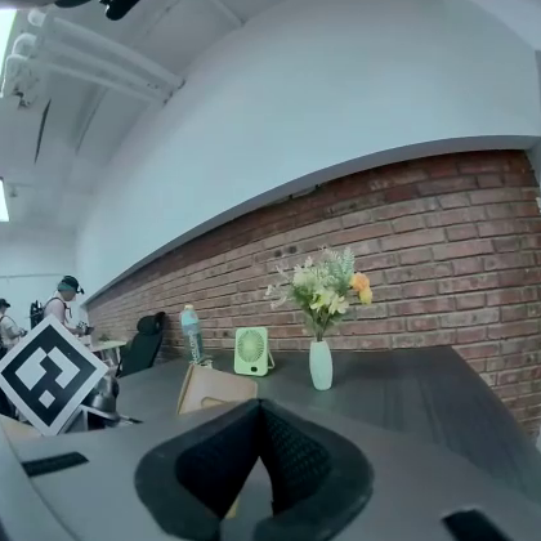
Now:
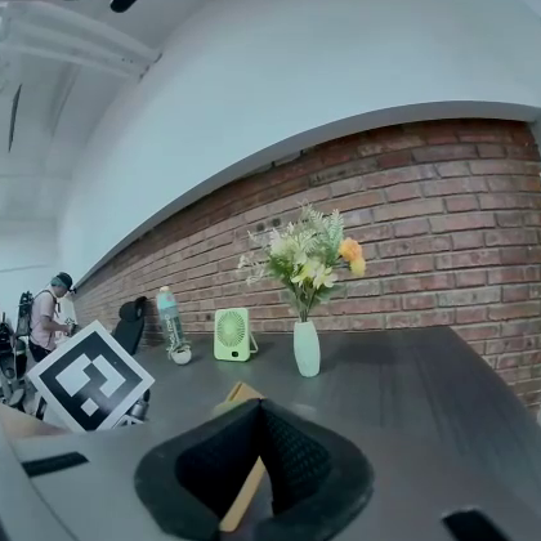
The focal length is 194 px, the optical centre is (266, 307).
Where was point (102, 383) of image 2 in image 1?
moved
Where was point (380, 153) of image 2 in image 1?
[387, 188]
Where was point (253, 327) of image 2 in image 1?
[270, 345]
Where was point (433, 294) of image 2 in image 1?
[435, 316]
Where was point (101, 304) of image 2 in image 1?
[117, 316]
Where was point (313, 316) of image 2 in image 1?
[327, 336]
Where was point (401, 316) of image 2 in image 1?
[406, 336]
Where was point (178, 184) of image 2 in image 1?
[203, 211]
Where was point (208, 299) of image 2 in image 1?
[225, 317]
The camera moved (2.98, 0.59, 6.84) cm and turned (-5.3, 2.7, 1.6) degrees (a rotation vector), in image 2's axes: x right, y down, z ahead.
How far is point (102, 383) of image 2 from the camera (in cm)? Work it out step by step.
Same point in image 1: it moved, so can't triangulate
Depth ≈ 10.2 cm
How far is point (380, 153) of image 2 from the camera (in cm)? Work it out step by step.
Same point in image 1: (387, 188)
Lens distortion: too large to triangulate
Depth ≈ 48.7 cm
